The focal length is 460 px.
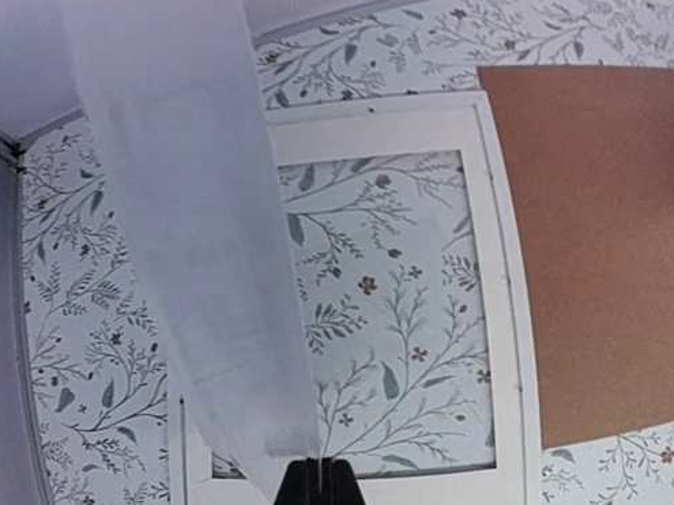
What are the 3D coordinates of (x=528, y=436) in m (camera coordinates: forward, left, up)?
(0.369, -0.172, -0.164)

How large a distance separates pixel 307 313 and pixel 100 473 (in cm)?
27.7

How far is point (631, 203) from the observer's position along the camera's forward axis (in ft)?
1.370

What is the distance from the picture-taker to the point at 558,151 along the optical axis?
1.453 feet

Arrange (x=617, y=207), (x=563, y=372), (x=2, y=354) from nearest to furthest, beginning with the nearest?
(x=563, y=372) < (x=617, y=207) < (x=2, y=354)

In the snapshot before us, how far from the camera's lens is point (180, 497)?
15.18 inches

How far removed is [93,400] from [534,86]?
58.8 centimetres

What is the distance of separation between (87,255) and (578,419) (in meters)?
0.533

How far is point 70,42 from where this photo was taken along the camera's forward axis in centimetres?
44.3

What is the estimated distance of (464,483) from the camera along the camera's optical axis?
364 mm

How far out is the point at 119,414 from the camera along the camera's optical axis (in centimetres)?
41.6

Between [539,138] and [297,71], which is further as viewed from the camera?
[297,71]

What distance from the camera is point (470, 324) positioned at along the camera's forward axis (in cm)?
40.7

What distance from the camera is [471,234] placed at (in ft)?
1.410

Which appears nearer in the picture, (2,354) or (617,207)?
(617,207)

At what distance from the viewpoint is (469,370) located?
1.296ft

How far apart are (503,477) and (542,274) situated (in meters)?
0.190

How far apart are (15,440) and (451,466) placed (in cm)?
47.1

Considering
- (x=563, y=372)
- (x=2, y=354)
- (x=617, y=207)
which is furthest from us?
(x=2, y=354)

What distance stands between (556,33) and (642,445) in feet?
1.549

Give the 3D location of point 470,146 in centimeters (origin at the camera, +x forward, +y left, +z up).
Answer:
(45.4, -13.7, 10.8)

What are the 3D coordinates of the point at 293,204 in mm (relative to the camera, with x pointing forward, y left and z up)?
(459, 43, 47)

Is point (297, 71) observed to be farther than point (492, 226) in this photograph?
Yes
